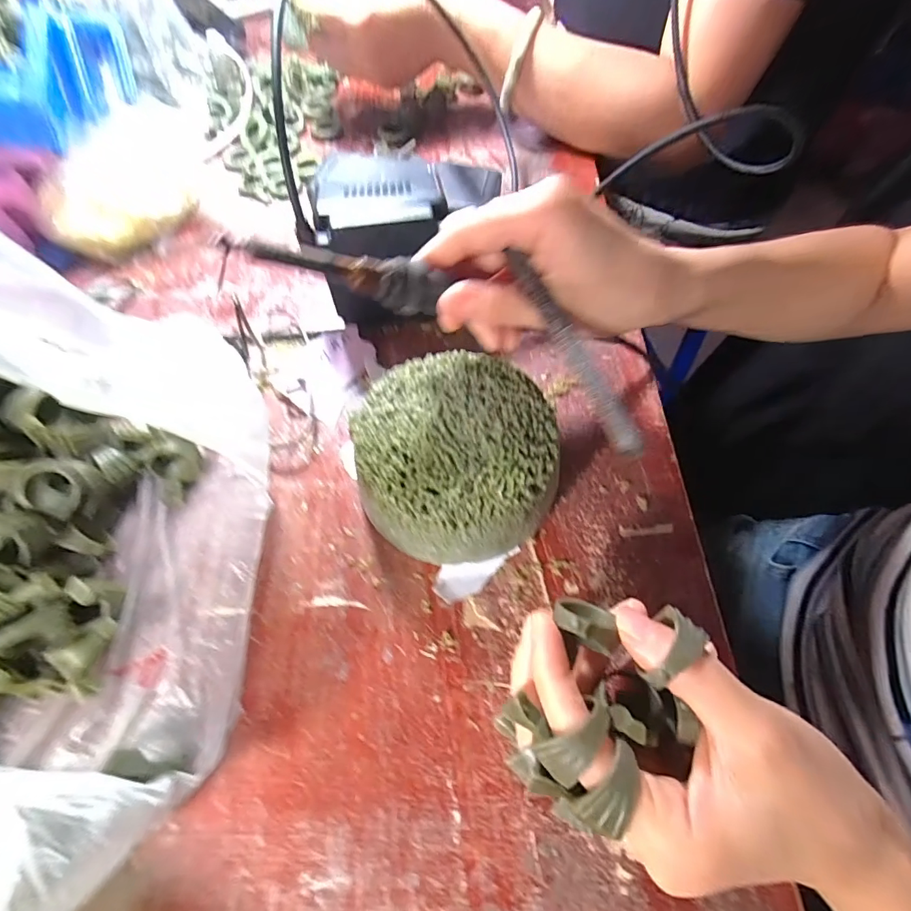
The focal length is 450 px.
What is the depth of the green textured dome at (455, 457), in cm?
23.9
